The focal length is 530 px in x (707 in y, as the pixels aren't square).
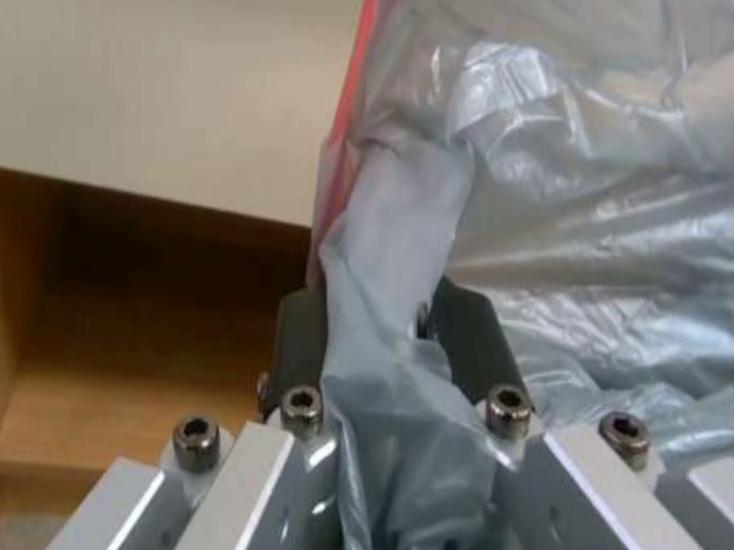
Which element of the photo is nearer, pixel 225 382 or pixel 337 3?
pixel 337 3

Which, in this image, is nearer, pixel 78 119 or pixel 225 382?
pixel 78 119

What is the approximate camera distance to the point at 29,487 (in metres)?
0.428

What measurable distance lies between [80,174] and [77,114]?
0.098 feet

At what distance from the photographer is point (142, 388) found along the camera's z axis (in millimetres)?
496

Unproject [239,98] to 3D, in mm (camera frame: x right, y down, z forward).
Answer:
(-77, -80, 315)

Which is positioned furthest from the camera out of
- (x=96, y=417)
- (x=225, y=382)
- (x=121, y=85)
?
(x=225, y=382)

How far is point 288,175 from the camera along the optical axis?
1.134 feet

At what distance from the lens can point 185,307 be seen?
1.938 feet

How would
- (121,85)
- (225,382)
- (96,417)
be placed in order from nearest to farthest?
1. (121,85)
2. (96,417)
3. (225,382)

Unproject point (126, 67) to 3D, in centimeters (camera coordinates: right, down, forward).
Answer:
(-13.8, -8.9, 29.3)

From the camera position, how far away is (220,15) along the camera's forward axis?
0.292m

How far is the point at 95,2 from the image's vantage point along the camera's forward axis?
0.898 ft

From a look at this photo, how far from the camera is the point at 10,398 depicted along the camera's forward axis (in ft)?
1.438

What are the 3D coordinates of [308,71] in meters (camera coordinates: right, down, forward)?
(-0.035, -0.092, 0.317)

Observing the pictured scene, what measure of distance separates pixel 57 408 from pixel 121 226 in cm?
24.0

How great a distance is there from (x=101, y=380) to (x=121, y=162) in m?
0.234

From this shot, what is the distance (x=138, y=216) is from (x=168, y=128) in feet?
1.242

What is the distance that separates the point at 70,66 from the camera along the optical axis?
28.5 centimetres

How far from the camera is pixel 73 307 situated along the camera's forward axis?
53.0 cm

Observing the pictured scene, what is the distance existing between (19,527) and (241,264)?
330 millimetres

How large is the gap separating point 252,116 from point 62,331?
0.319m
